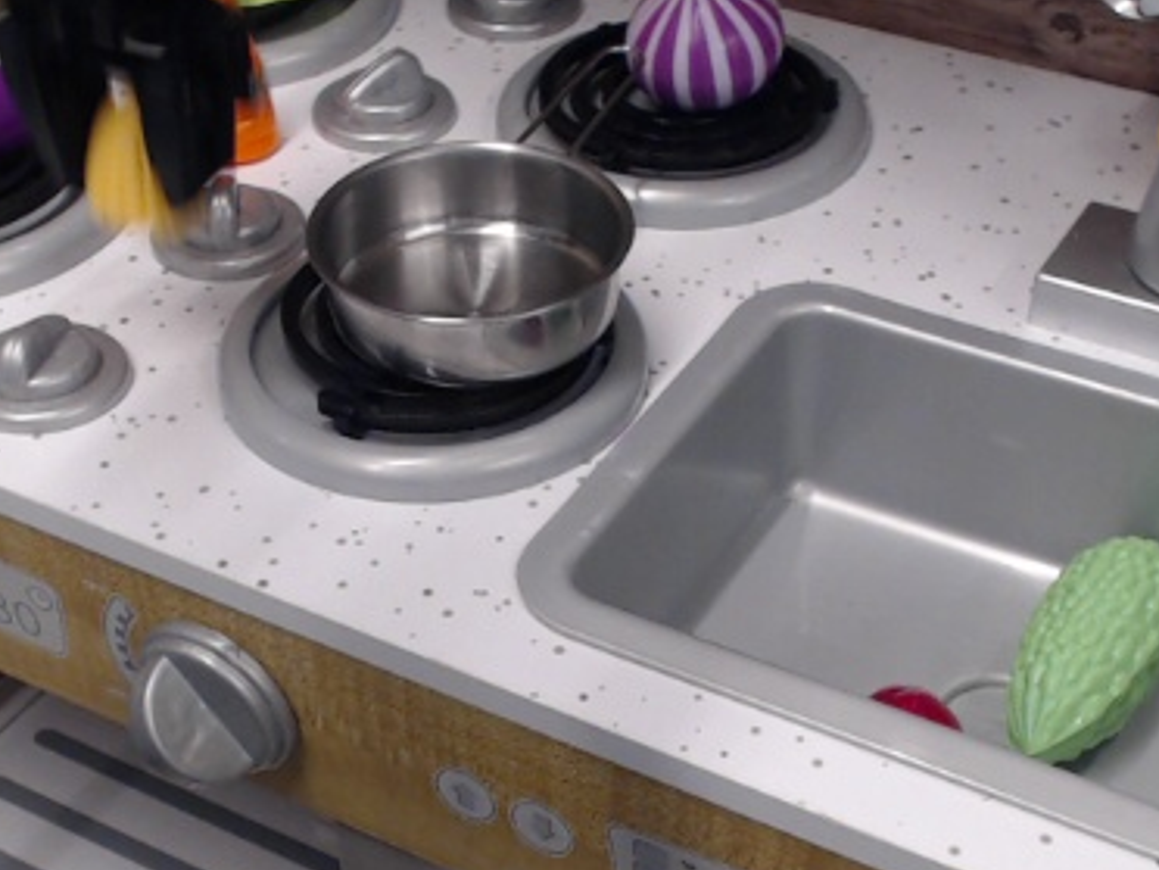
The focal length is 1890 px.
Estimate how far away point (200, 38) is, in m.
0.545
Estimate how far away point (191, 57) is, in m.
0.543
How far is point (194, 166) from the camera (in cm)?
56.6
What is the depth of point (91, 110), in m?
0.592
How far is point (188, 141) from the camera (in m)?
0.557
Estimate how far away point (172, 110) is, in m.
0.548
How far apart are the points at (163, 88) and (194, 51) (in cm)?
1.4
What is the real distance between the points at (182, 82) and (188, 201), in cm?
4.2
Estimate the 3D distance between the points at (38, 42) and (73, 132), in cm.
3.3
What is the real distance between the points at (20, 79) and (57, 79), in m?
0.012
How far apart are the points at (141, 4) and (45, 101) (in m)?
0.054
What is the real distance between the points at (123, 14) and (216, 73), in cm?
3.0
